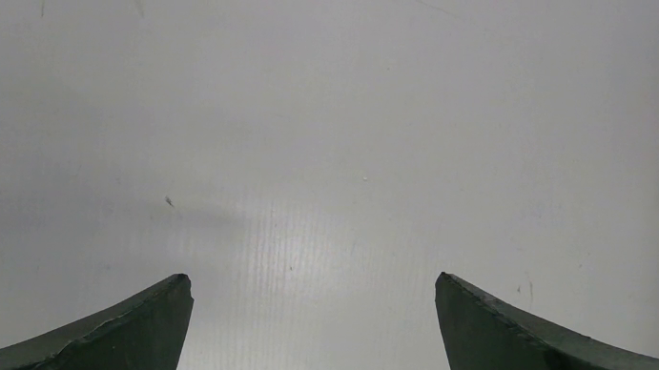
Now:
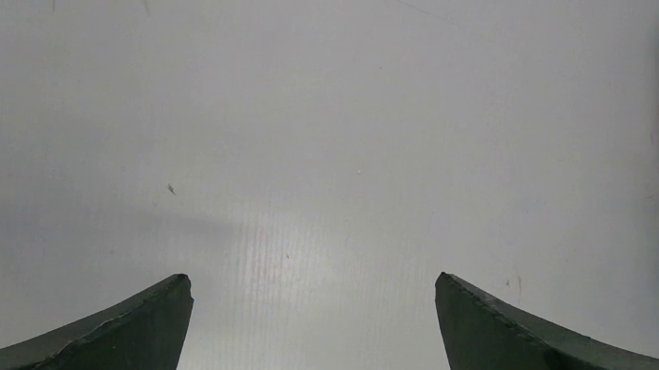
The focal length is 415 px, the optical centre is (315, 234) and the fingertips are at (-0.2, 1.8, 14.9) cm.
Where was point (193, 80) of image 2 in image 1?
[194, 82]
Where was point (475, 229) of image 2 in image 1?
[486, 233]
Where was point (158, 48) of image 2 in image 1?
[156, 49]
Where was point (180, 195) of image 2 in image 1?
[181, 198]
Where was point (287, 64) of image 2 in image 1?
[293, 63]
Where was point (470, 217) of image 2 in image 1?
[481, 221]
